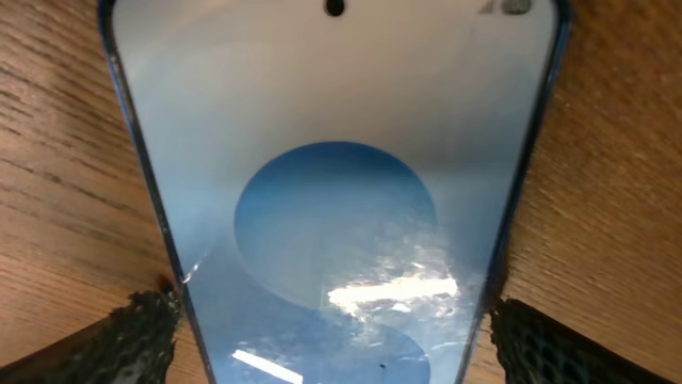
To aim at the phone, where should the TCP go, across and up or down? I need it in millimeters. 1 millimetre to the left, 55 millimetres up
